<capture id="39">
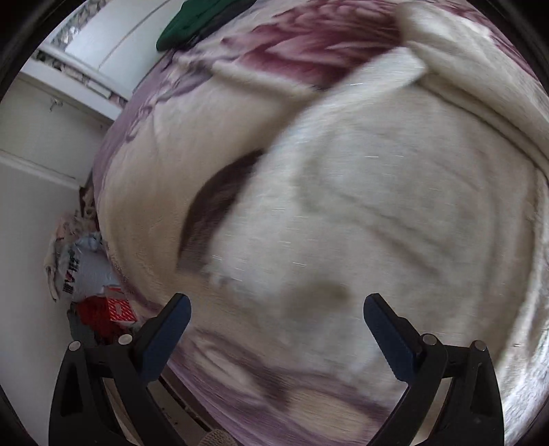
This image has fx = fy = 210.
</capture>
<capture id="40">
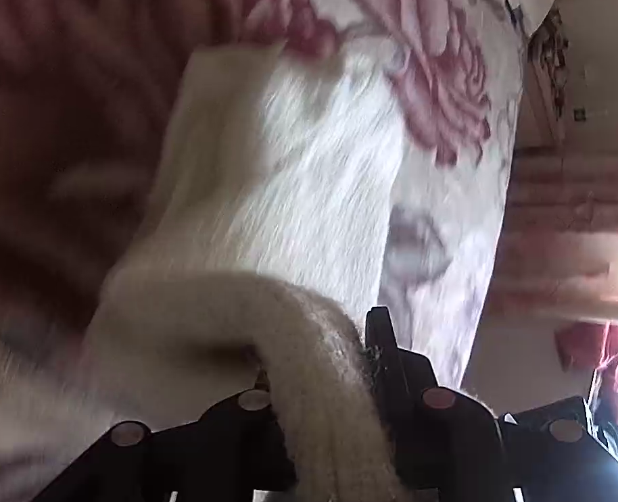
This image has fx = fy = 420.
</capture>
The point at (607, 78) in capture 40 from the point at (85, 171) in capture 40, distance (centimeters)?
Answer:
Approximately 207.0 cm
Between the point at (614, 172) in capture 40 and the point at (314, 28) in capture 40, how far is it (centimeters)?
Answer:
Approximately 162.9 cm
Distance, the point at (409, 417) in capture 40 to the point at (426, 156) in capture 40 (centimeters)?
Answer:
Approximately 50.7 cm
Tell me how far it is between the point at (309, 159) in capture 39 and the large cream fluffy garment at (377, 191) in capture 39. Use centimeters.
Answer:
Approximately 4.8 cm
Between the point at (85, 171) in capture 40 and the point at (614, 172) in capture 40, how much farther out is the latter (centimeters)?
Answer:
Approximately 114.9 cm
